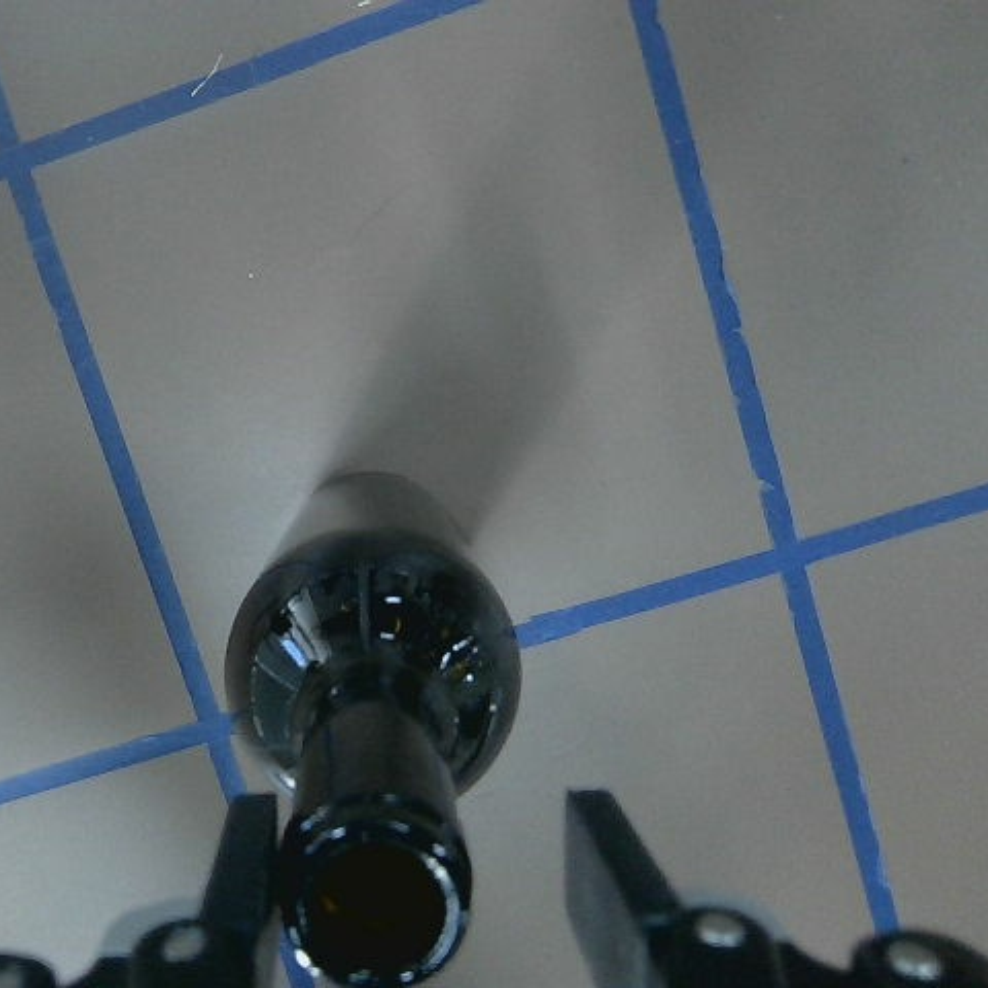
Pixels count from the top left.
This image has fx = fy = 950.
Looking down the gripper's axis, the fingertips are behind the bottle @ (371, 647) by 53 mm.
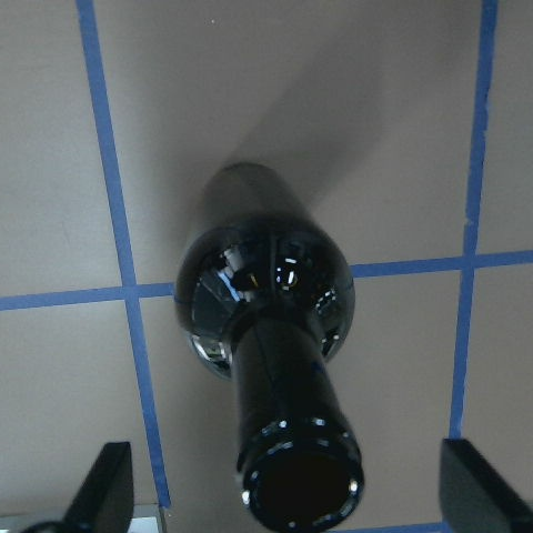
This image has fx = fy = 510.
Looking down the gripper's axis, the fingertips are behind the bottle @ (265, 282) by 26 mm.
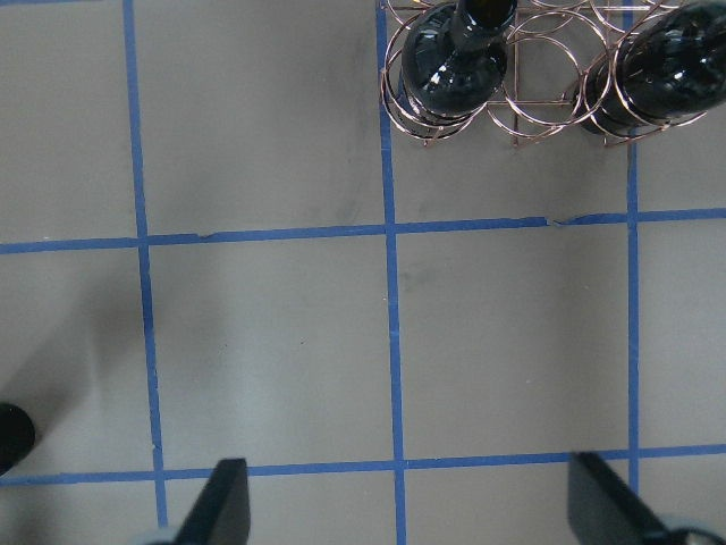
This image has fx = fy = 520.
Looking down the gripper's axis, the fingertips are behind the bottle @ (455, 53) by 172 mm.
